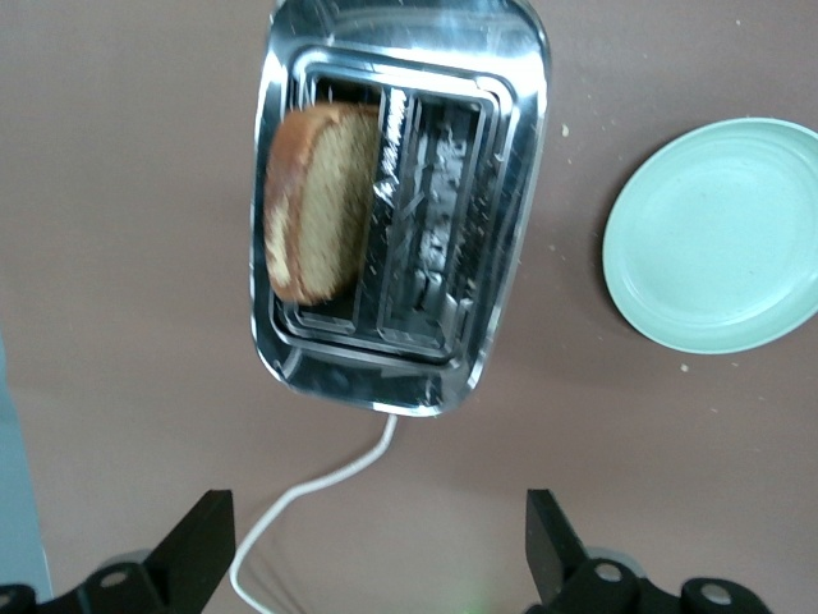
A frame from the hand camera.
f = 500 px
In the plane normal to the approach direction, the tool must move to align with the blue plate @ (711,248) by 269 mm right and 94 mm up.
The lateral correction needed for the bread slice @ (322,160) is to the left.
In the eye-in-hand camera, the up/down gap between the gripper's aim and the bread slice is 129 mm up.
